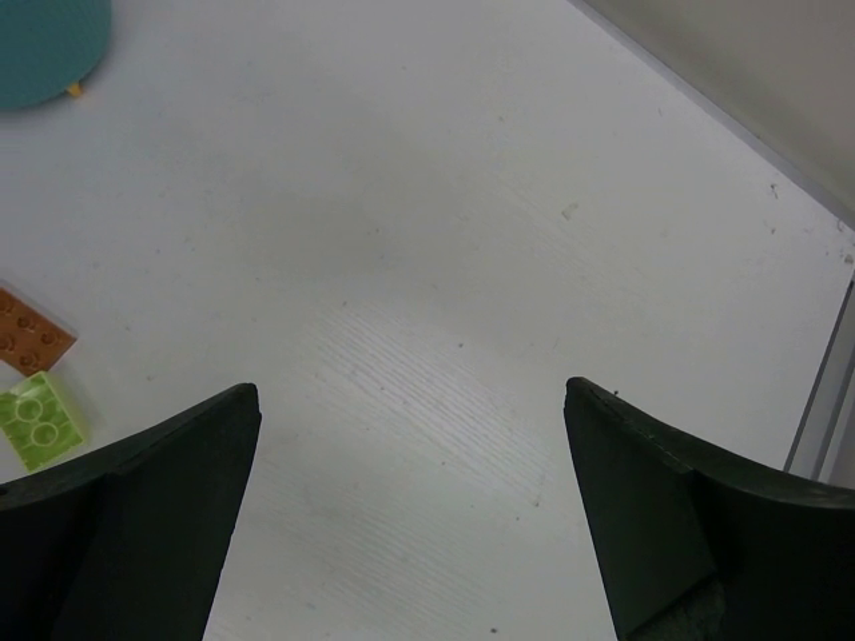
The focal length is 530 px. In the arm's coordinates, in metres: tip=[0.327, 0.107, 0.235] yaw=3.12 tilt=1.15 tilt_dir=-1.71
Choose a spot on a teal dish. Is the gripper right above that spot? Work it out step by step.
Teal dish: at (55, 40)
Where the gripper would land: (341, 433)
Error right in the image ~ -0.179 m
Error up in the image ~ 0.219 m
Image right, in the arm's axes = (cos(yaw), sin(yaw)) = (cos(3.12), sin(3.12)) = (-1.000, 0.022)
Image up, in the arm's axes = (-sin(yaw), cos(yaw)) = (-0.022, -1.000)
Move = error right * image right + error up * image up = -0.179 * (-1.000, 0.022) + 0.219 * (-0.022, -1.000) = (0.174, -0.223) m
New position = tip + move = (0.327, 0.107) + (0.174, -0.223) = (0.501, -0.116) m
Length of the move = sqrt(0.174**2 + (-0.223)**2) = 0.283 m
Lined up (within 0.02 m)? 0.283 >= 0.02, so no
